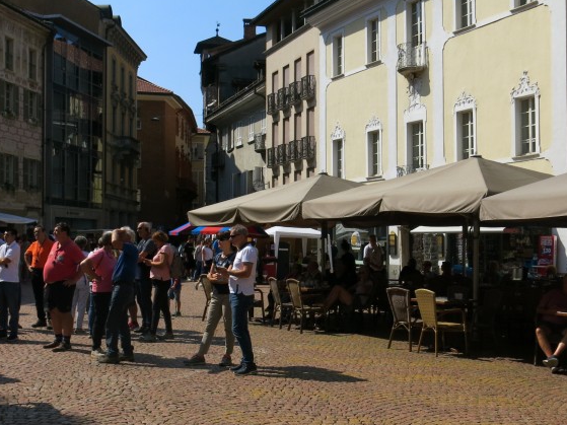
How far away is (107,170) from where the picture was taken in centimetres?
5376

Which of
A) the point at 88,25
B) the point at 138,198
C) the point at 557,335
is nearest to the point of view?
the point at 557,335

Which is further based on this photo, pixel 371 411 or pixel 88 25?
pixel 88 25

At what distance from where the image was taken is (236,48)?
57.9m

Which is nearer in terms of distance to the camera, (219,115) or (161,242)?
(161,242)

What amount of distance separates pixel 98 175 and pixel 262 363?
42.0 metres

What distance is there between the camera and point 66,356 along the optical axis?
11.8m

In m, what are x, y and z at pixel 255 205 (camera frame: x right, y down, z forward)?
(-0.52, -0.13, 16.17)

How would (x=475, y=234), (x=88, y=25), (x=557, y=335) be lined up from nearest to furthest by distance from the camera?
(x=557, y=335) → (x=475, y=234) → (x=88, y=25)

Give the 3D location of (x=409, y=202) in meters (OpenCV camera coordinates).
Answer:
(1.84, -0.15, 12.72)

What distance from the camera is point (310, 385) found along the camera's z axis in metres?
9.40

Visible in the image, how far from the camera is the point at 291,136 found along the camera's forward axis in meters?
39.7

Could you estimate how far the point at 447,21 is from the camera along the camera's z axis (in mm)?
26290

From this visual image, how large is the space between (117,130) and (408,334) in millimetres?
45082

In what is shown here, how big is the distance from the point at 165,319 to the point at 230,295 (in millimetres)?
4512

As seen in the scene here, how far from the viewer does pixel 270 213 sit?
15.8m

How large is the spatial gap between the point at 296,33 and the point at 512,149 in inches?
690

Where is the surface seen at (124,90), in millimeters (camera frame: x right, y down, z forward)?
(-10601, -8113, 58527)

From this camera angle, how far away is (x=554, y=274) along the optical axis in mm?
18988

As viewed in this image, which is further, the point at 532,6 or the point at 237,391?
the point at 532,6

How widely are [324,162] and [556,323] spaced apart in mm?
23401

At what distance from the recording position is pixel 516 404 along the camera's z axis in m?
8.40

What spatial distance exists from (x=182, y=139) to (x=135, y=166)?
1813 cm
